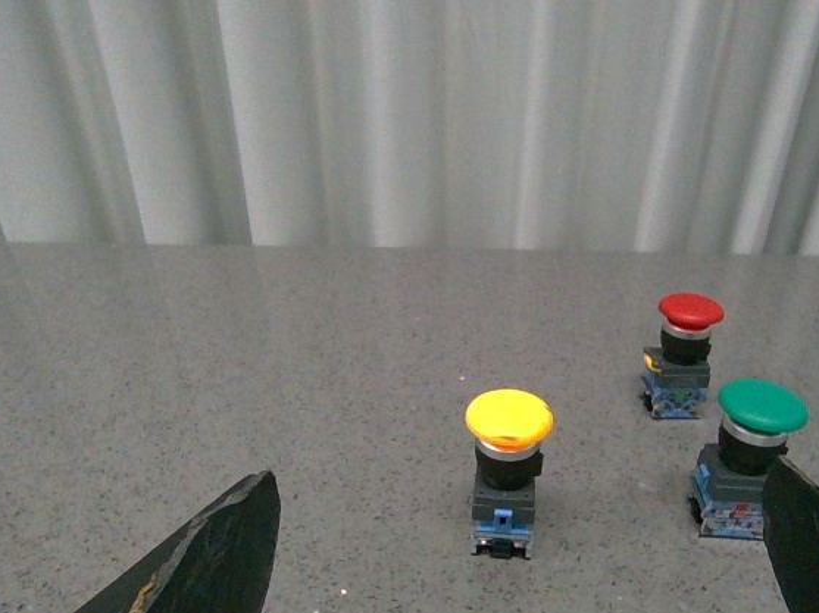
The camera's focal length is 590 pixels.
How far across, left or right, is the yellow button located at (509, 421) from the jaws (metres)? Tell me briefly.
0.014 m right, roughly.
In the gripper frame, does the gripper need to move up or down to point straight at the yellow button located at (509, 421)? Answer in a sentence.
You'd move down.
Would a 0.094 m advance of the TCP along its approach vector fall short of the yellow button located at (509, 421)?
yes
